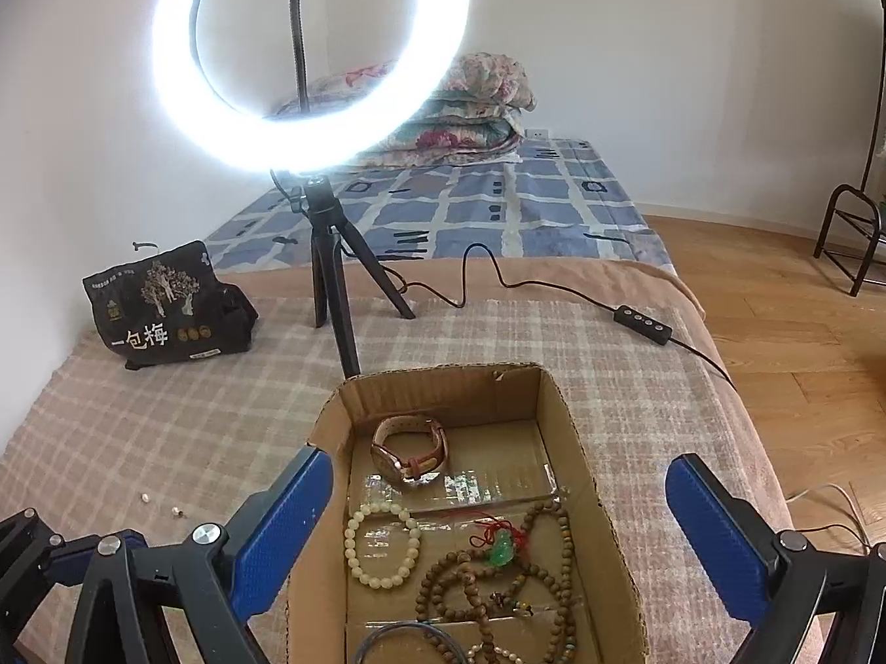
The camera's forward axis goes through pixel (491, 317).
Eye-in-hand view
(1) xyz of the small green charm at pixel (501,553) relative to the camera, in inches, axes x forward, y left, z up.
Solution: (9.1, -0.2, -5.5)
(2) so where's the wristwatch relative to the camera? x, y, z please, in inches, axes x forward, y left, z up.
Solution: (10.5, 2.6, -3.8)
